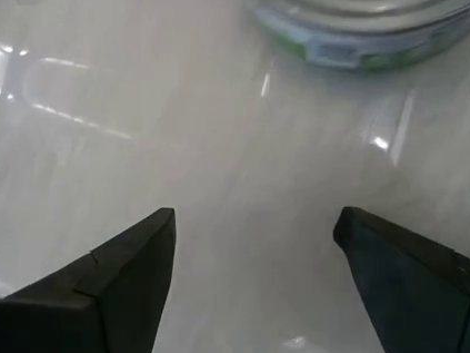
[request] remaining gripper advance to the tin at column 381, row 0? Round it.
[reply] 2 centimeters
[request] Where does the tin at column 381, row 0 lie vertically with respect to the gripper's line of approach, according to the wrist camera? Round it.
[reply] 6 centimeters up
[request] What is the lateral distance, with direction, from the gripper tips to the tin at column 381, row 0? Round it.
[reply] 4 centimeters right
